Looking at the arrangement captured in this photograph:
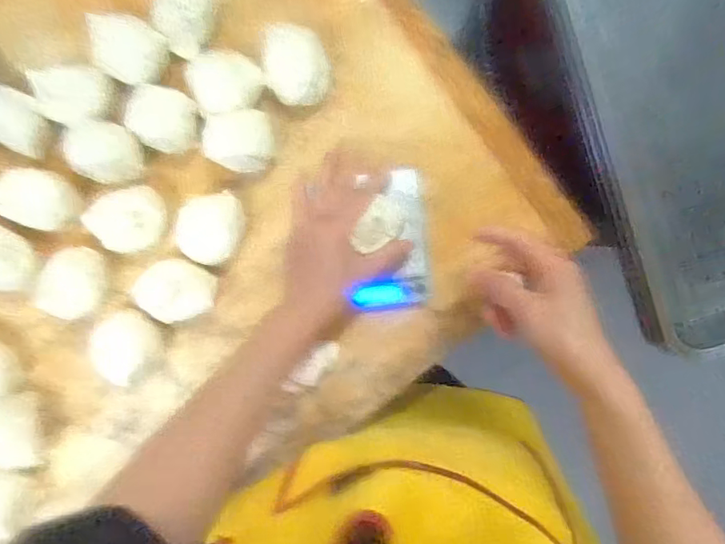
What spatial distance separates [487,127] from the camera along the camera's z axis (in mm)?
499

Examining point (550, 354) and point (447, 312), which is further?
point (447, 312)

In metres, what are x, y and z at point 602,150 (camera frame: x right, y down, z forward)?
(0.235, -0.120, 0.511)

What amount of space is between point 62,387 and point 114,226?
0.561 ft

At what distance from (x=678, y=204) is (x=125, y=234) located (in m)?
0.544

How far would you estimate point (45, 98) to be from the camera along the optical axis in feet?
1.438

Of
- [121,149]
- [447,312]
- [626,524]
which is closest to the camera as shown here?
[626,524]

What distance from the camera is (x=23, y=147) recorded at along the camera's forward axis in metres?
0.451

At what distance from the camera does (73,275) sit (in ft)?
1.552

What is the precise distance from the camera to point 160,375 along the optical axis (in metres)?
0.488

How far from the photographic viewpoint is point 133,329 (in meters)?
0.472

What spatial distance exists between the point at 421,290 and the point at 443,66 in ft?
0.696

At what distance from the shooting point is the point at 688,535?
0.323 metres

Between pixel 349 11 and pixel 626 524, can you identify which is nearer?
pixel 626 524

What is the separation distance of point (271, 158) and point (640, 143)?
1.223ft

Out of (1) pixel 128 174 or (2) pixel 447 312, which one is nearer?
(1) pixel 128 174

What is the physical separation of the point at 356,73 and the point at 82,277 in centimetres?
31.5

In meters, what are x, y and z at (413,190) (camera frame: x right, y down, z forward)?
(0.047, -0.075, 0.481)

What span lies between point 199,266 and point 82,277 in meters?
0.107

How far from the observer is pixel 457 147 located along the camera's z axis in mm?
498

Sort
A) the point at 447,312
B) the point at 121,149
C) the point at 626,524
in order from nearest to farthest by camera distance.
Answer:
1. the point at 626,524
2. the point at 121,149
3. the point at 447,312

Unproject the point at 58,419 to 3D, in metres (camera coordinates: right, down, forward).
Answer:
(-0.292, 0.142, 0.500)

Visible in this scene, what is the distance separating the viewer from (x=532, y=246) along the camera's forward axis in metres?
0.393
